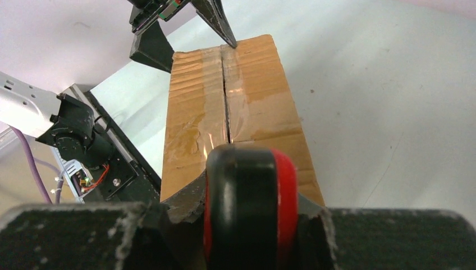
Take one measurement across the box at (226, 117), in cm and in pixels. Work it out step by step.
Physical span ≈ 13.8 cm
Endpoints: (167, 116), (299, 120)
Apparent span = √((299 - 167)² + (120 - 116)²) = 132 px
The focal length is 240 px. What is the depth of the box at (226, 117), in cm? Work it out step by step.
Depth = focal length × physical span / apparent span = 240 × 13.8 / 132 = 25.1 cm
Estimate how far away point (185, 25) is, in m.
0.74
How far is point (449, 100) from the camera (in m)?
0.43
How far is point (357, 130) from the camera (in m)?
0.43
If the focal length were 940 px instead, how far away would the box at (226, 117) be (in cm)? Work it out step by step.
Depth = focal length × physical span / apparent span = 940 × 13.8 / 132 = 98.3 cm
